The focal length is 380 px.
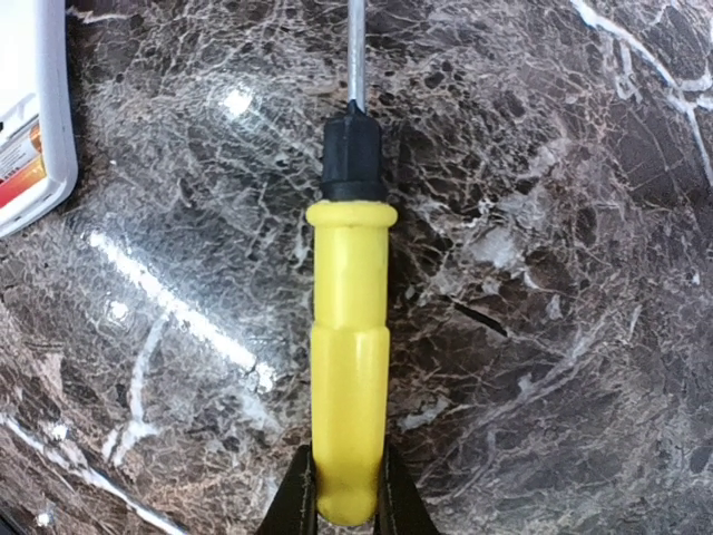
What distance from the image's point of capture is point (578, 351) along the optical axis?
0.095m

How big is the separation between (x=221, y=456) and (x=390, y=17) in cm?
13.8

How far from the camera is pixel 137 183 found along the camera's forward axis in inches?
3.86

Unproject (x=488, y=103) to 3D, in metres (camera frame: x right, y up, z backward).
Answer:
(0.038, 0.044, -0.090)

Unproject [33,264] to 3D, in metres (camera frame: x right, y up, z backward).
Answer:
(-0.109, 0.001, -0.103)

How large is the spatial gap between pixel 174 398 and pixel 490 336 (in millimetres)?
93

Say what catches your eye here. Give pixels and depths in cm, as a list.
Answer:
- yellow screwdriver (351, 336): 7.8 cm

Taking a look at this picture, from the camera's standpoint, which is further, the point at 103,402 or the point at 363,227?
the point at 103,402

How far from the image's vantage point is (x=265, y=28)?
3.62 inches

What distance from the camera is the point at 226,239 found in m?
0.098

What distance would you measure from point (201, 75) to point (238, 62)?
12 mm

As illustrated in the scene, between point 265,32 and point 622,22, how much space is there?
11.4 centimetres

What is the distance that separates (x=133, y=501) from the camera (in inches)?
4.29

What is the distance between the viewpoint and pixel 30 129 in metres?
0.083

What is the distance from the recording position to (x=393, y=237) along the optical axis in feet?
0.312

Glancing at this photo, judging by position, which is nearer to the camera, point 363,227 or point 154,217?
point 363,227

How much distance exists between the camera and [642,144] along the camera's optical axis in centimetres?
8.8
